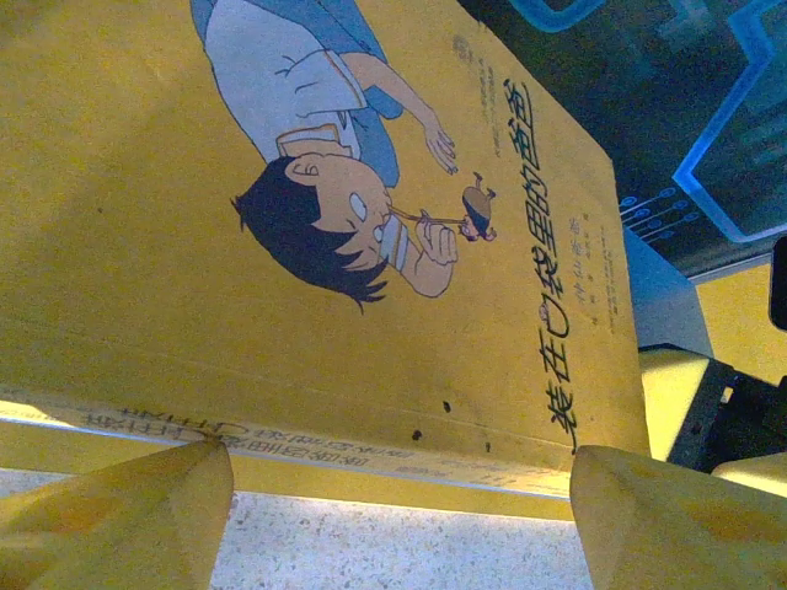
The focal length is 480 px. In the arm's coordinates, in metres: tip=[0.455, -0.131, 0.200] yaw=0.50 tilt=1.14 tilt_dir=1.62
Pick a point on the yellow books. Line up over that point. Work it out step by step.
Yellow books: at (124, 246)
Going straight down, the gripper lands at: (370, 474)
Gap right in the image ~ -0.057 m
Gap up in the image ~ 0.027 m
Image right, in the arm's axes = (cos(yaw), sin(yaw)) = (cos(0.50), sin(0.50)) = (0.878, 0.479)
Image up, in the arm's axes = (-sin(yaw), cos(yaw)) = (-0.479, 0.878)
Move = gap right * image right + gap up * image up = -0.057 * (0.878, 0.479) + 0.027 * (-0.479, 0.878) = (-0.063, -0.004) m
Target = tip + move = (0.455, -0.131) + (-0.063, -0.004) = (0.392, -0.135) m
Length of the move = sqrt((-0.063)**2 + (-0.004)**2) = 0.063 m
Already lined up (within 0.02 m)? 0.063 >= 0.02, so no
